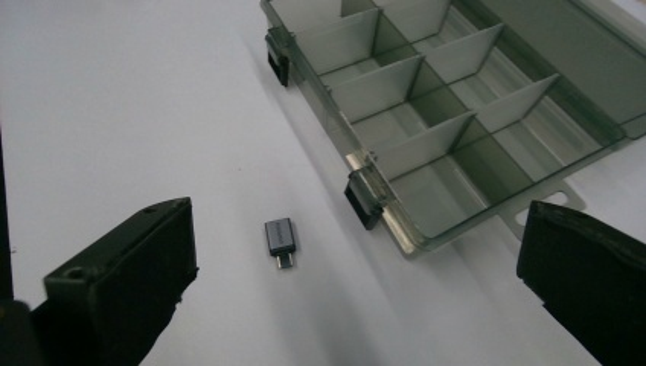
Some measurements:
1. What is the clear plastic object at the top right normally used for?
It is used to store and sort small items in separate compartments.
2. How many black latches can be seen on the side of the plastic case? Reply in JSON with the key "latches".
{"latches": 2}
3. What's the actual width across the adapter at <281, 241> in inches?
0.5 inches.
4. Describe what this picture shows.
A small dark USB adapter lies on a white surface next to an open, see-through compartment box, with black gripper fingers at the left and right edges.
